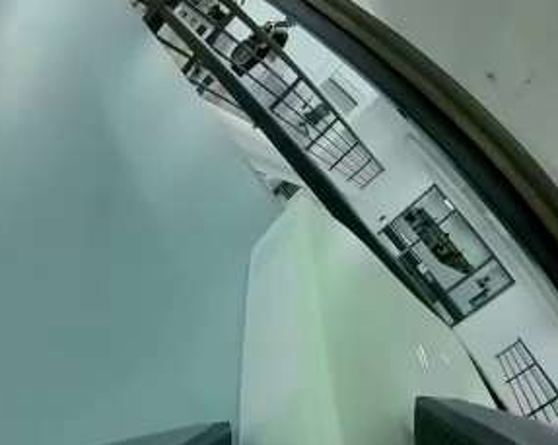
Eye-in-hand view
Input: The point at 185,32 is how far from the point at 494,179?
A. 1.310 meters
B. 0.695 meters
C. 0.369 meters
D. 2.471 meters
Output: B
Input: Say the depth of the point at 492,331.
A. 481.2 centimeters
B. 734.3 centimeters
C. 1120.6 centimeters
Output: A
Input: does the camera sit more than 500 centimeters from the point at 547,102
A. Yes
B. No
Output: B
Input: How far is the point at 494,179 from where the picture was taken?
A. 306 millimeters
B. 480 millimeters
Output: A
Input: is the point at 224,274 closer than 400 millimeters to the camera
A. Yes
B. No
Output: A
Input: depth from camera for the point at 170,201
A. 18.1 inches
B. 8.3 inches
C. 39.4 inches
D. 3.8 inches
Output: B
